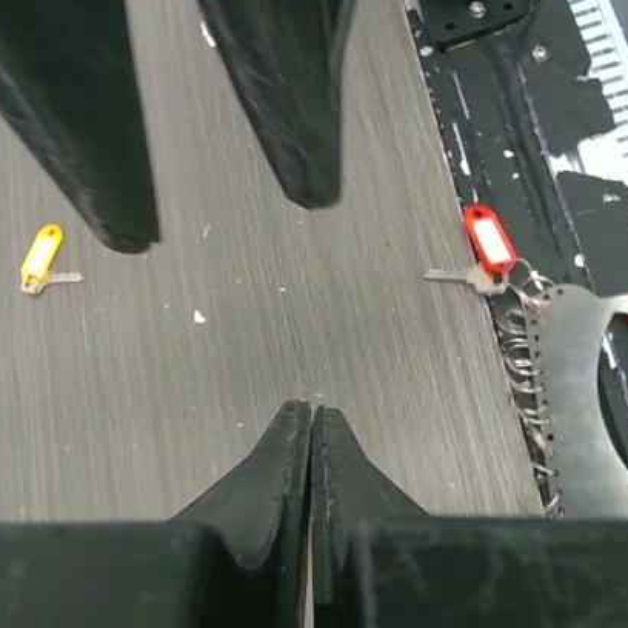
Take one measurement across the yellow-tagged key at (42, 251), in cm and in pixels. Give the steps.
True size ≈ 5.4 cm
Opposite edges: (28, 289), (53, 225)
Size in the image = √((53 − 28)² + (289 − 225)²) = 69 px
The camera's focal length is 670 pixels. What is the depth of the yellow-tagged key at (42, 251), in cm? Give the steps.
Distance = focal length × true size ÷ size in the image = 670 × 5.4 ÷ 69 = 52.4 cm
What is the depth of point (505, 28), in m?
0.453
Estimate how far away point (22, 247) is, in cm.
52.6
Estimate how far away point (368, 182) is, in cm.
45.6
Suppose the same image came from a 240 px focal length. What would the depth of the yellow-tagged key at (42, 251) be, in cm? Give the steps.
Distance = focal length × true size ÷ size in the image = 240 × 5.4 ÷ 69 = 18.8 cm
